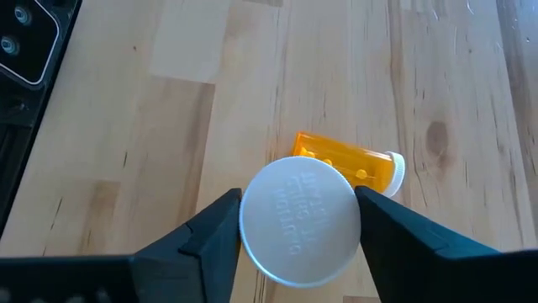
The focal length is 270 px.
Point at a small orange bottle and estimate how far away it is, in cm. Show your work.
Pixel: (371, 168)
Opposite edges: (293, 150), (403, 177)
Span in pixels = √((403 − 293)² + (177 − 150)²) = 113 px
True span ≈ 6.3 cm
Depth = focal length × true span ÷ span in pixels = 270 × 6.3 ÷ 113 = 15.1 cm
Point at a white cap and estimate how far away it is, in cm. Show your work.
Pixel: (299, 214)
Opposite edges: (300, 156), (300, 287)
Span in pixels = 287 − 156 = 131 px
True span ≈ 4.4 cm
Depth = focal length × true span ÷ span in pixels = 270 × 4.4 ÷ 131 = 9.1 cm
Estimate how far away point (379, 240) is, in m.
0.083
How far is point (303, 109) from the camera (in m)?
0.178
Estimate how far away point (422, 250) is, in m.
0.064
